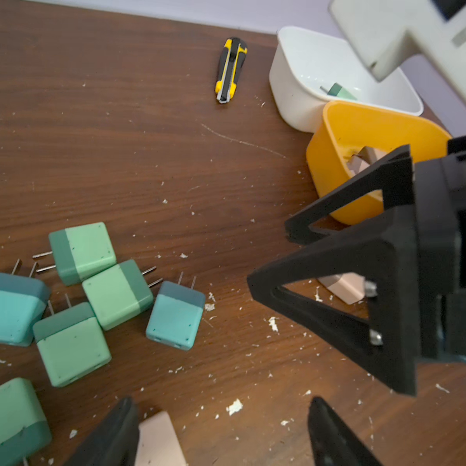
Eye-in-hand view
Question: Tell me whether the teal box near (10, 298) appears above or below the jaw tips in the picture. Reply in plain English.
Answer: In the picture, the teal box near (10, 298) is above the jaw tips.

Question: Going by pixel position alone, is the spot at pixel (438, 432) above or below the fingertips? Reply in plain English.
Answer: In the photo, the spot at pixel (438, 432) is below the fingertips.

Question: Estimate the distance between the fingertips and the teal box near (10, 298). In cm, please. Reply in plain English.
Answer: Around 18.4 cm to the teal box near (10, 298).

